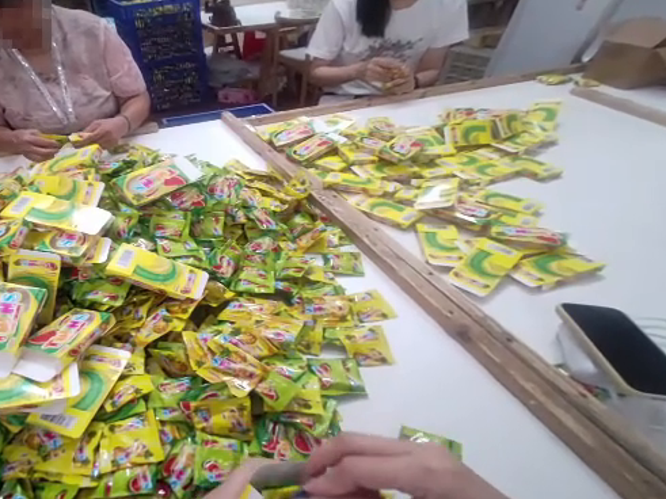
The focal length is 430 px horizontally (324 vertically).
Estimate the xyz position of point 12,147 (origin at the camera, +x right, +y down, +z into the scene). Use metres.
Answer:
(-0.707, -0.313, 0.792)

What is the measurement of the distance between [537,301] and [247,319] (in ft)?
1.366

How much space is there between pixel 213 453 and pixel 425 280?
0.416m

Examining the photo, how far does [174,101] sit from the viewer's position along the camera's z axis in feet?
9.359

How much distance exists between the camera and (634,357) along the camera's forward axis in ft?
1.860

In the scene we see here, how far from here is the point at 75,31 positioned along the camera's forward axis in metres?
0.878

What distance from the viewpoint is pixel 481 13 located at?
4.342 meters

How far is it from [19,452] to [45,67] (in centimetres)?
109.6

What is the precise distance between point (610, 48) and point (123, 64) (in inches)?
51.29

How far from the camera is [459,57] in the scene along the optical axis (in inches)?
133.23

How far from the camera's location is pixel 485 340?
58.8 centimetres

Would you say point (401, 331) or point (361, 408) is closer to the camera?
point (361, 408)

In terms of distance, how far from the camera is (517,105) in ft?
4.392

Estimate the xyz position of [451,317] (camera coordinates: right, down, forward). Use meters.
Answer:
(0.133, 0.114, 0.612)

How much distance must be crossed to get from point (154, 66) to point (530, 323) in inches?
115.47

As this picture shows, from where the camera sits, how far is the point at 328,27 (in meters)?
1.315

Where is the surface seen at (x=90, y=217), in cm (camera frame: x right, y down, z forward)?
(-29.6, -5.5, 47.0)

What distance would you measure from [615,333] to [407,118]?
89.8 centimetres

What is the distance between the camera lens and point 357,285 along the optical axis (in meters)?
0.671
